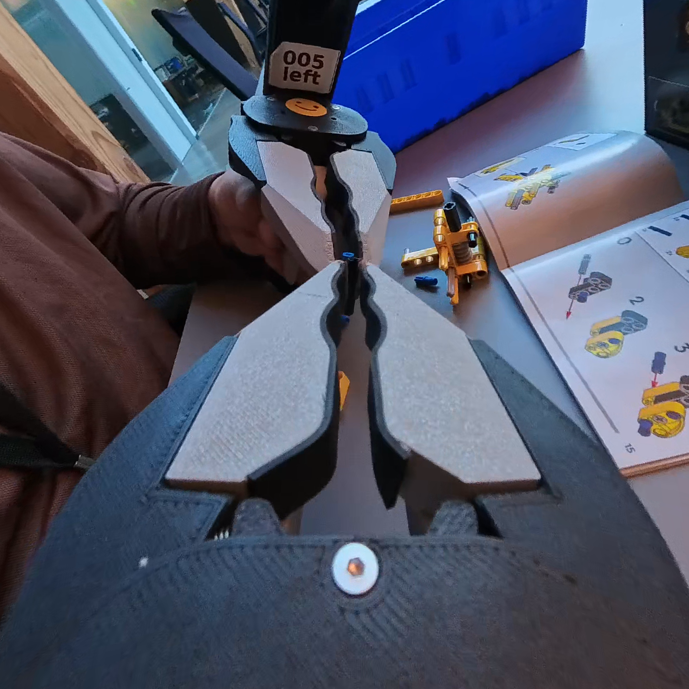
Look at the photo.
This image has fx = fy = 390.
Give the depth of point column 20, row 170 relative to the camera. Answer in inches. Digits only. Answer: 12.4
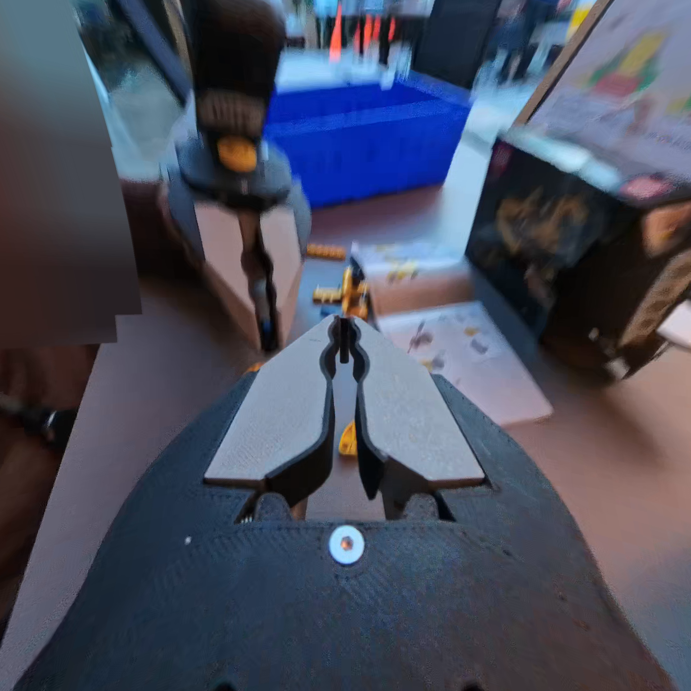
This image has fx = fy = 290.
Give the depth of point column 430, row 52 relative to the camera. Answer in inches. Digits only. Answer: 51.1
